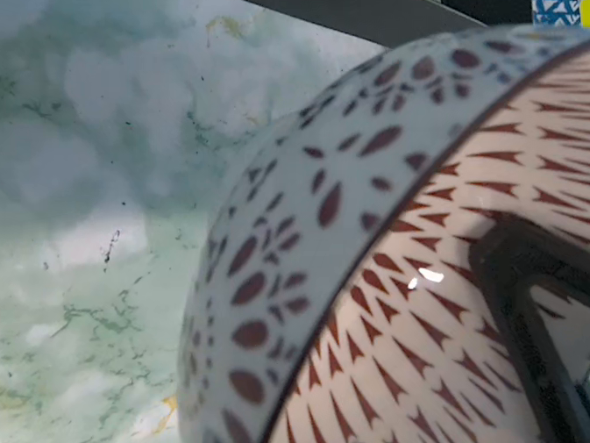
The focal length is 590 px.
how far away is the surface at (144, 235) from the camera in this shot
0.226 m
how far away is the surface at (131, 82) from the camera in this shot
0.222 m
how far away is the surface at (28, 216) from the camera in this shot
0.190 m
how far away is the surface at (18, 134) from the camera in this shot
0.187 m
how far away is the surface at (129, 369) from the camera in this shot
0.220 m
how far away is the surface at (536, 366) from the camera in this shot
0.151 m
